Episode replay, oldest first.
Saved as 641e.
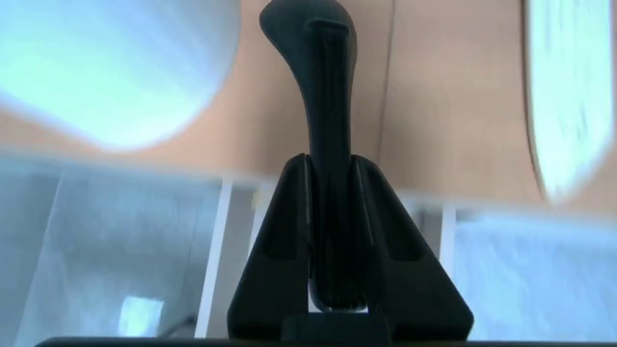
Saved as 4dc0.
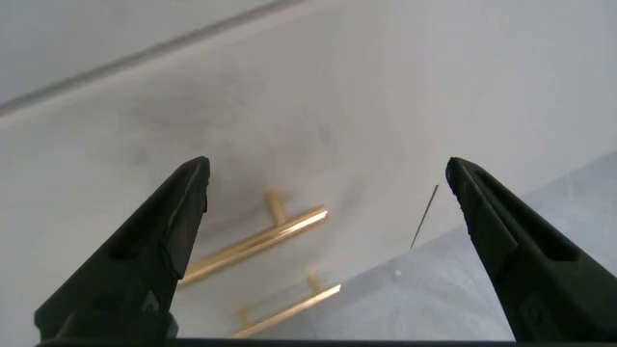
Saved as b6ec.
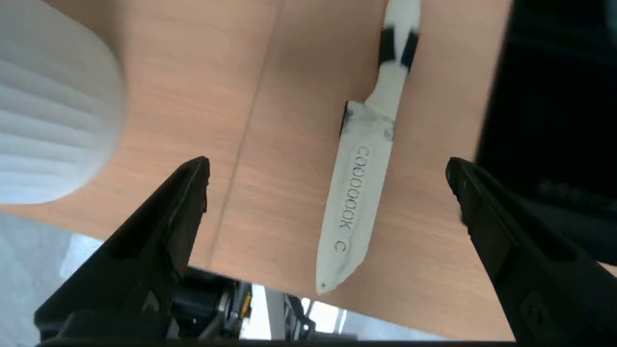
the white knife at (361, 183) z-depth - 0.273 m
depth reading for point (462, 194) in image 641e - 0.228 m
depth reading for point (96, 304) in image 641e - 1.121 m
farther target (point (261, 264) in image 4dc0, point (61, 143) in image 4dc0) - Point (261, 264) in image 4dc0
